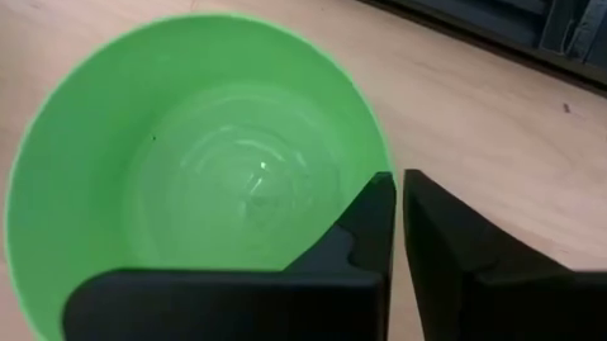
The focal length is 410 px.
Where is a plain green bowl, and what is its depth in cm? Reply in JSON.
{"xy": [204, 152], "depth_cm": 15.6}
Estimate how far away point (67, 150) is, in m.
0.13
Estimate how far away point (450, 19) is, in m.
0.16
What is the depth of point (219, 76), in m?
0.15
